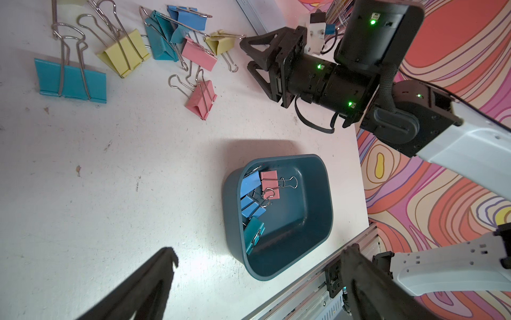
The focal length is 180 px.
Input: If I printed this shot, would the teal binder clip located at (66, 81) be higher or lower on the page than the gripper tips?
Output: Higher.
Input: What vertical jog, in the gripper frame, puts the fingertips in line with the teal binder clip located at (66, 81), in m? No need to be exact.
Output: 0.07 m up.
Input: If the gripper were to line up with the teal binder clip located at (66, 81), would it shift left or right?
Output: Left.
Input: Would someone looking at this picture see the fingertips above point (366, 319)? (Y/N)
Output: Y.
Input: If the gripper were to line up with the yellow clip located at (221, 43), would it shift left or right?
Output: Left.
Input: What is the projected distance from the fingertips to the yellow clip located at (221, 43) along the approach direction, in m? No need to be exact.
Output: 0.30 m.
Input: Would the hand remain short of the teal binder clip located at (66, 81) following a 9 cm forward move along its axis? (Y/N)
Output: Y.
